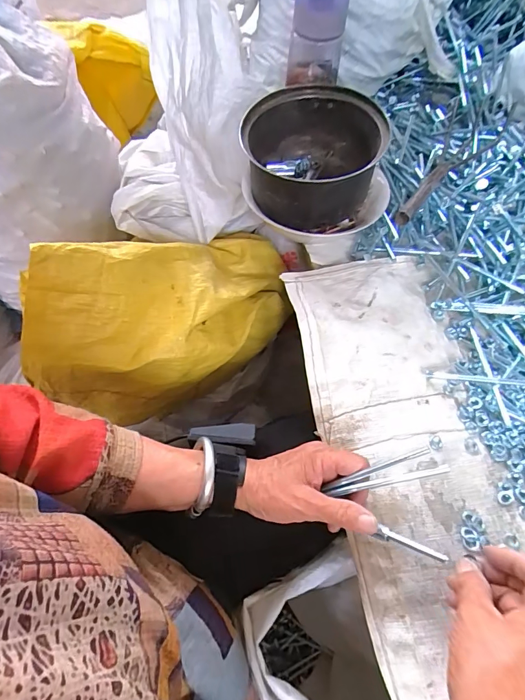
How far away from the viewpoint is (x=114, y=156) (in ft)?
1.804

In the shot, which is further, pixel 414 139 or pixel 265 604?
pixel 414 139

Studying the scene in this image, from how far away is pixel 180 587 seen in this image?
344 millimetres

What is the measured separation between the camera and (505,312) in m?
0.477

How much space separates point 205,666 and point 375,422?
0.840 ft

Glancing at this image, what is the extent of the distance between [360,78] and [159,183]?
397 mm

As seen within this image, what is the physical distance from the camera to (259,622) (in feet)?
1.286

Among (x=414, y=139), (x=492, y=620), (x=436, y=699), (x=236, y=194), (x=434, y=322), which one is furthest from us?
(x=414, y=139)

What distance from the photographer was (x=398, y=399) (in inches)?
16.51

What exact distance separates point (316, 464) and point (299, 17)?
60.7 cm

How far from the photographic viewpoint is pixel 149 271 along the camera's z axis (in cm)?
46.0

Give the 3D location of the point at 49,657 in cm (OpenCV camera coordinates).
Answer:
(-9.8, 14.2, 17.8)

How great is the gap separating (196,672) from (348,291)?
0.410m

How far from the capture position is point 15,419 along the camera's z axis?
0.995 feet

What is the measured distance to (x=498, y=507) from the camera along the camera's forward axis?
1.247 feet

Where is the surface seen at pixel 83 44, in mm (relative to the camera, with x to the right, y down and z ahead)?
(-318, -541, 675)

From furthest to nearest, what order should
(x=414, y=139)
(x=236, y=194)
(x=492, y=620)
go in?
(x=414, y=139) → (x=236, y=194) → (x=492, y=620)

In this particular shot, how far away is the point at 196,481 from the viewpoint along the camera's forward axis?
345 millimetres

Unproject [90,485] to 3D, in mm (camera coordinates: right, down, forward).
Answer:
(-140, 110, 313)

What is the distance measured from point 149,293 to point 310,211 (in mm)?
219

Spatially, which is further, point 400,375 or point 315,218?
point 315,218

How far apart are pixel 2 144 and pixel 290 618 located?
822mm

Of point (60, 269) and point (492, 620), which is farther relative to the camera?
point (60, 269)
